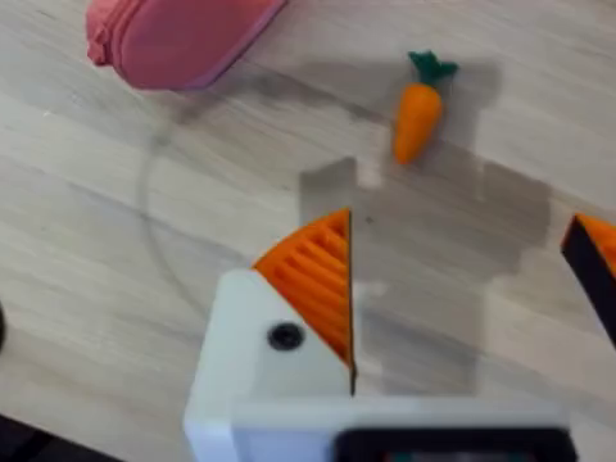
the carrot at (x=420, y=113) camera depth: 320 millimetres.
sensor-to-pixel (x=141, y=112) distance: 376 millimetres.
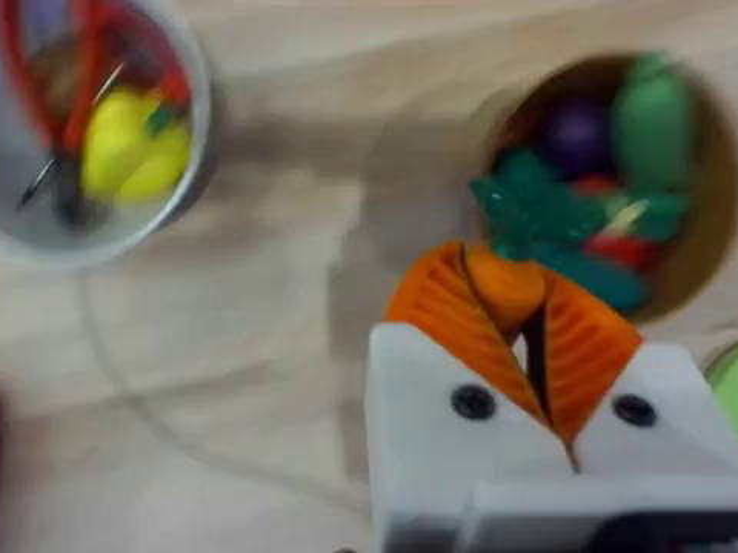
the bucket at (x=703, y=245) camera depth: 316 millimetres.
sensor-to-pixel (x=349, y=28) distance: 395 millimetres.
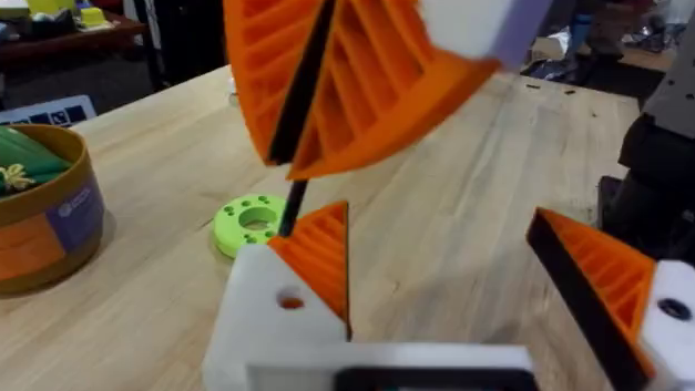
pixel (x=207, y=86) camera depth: 737 millimetres.
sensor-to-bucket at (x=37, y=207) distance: 306 millimetres.
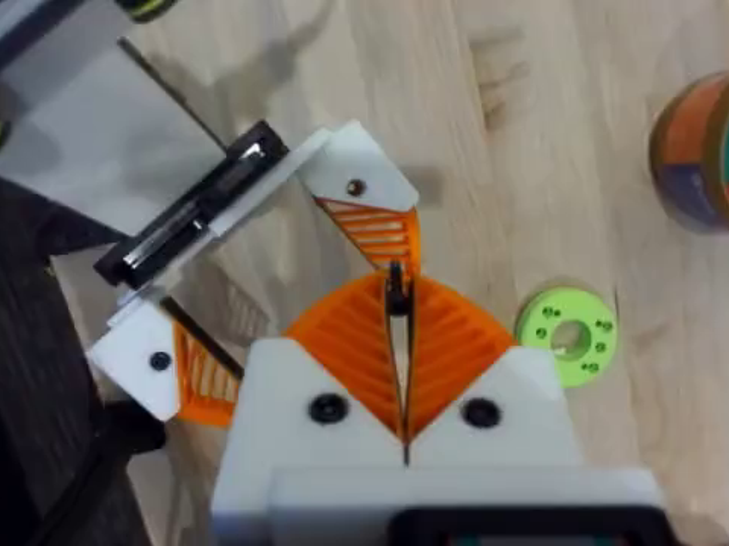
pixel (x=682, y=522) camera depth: 544 millimetres.
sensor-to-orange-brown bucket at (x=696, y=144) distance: 403 millimetres.
